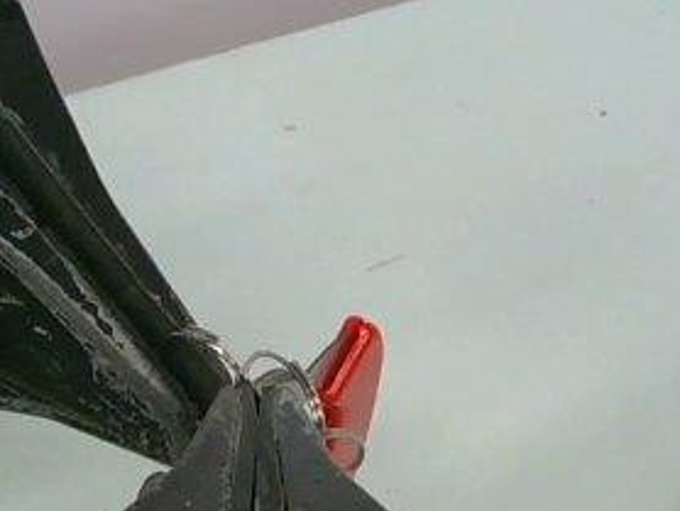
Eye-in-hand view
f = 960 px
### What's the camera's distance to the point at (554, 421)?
50.2 centimeters

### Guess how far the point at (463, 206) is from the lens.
62.1 centimeters

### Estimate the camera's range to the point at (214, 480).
10.1 centimeters

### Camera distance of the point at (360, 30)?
76.7 centimeters

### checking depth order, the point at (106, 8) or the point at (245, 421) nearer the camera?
The point at (245, 421)

